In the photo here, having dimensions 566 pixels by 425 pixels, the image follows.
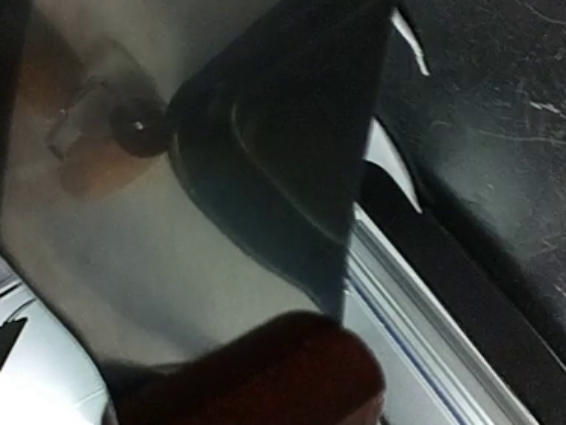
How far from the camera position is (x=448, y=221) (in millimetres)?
270

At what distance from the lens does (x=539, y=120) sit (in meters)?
0.163

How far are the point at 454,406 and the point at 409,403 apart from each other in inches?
5.62

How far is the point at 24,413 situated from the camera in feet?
5.034

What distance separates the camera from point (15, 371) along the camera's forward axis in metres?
1.384

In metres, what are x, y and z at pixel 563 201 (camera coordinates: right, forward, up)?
(0.103, 0.172, 0.003)

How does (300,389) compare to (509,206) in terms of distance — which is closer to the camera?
(300,389)

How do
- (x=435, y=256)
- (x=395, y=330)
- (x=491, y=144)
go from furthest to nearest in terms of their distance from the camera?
(x=395, y=330), (x=435, y=256), (x=491, y=144)

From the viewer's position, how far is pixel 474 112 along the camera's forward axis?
196mm

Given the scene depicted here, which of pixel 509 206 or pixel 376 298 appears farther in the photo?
pixel 376 298

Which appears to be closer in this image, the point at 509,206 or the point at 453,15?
the point at 453,15

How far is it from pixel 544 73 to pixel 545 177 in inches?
1.69

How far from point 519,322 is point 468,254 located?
0.152 feet

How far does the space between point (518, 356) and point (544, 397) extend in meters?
0.025

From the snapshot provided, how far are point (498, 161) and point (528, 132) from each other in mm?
28

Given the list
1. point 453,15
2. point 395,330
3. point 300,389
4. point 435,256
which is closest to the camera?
point 300,389

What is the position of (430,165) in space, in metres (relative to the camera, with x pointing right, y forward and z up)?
(0.074, 0.254, 0.023)

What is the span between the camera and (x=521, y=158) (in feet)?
0.602

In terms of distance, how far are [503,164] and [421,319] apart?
8.22 inches

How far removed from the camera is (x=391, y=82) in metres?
0.244

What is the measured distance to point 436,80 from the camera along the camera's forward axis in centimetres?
20.8

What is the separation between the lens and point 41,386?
4.873ft

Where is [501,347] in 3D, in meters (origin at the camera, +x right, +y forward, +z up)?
(0.113, 0.246, -0.069)
